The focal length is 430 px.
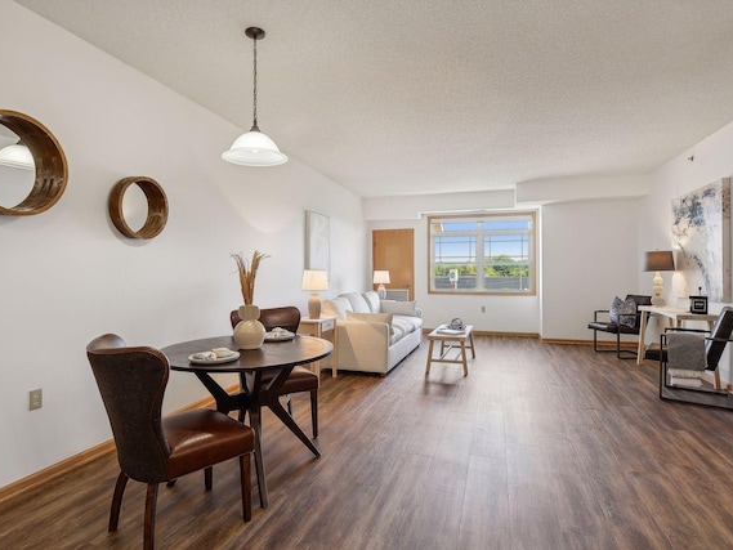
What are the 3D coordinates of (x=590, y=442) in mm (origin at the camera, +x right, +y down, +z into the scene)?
(1557, 1166, 3042)

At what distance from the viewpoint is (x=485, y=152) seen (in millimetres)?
5138

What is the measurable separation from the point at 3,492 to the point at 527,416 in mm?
3517

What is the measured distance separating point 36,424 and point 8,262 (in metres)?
0.92

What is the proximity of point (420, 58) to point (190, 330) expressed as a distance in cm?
271

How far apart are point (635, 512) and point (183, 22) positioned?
355 centimetres

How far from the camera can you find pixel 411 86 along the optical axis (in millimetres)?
3318

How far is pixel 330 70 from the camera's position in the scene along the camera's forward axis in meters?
3.02

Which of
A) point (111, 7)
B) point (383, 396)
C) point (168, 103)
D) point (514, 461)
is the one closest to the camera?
point (111, 7)

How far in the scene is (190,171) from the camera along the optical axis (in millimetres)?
3536

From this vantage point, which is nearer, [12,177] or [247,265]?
[12,177]

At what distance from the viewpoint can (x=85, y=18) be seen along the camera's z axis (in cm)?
240

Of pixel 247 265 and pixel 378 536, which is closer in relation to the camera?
pixel 378 536

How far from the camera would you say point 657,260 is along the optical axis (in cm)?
534

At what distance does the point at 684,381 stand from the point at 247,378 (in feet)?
13.1

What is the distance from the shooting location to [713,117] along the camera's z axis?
4.09m

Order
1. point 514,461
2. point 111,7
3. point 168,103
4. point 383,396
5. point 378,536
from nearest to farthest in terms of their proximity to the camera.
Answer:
point 378,536, point 111,7, point 514,461, point 168,103, point 383,396

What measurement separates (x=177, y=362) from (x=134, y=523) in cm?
76

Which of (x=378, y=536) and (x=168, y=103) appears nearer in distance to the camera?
(x=378, y=536)

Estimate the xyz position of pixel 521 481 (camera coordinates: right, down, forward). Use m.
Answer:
(0.88, 1.18, 2.48)

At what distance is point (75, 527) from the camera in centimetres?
197

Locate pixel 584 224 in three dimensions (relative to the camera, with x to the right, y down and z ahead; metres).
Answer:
(3.47, -0.80, 6.98)

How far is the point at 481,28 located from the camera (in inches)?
100
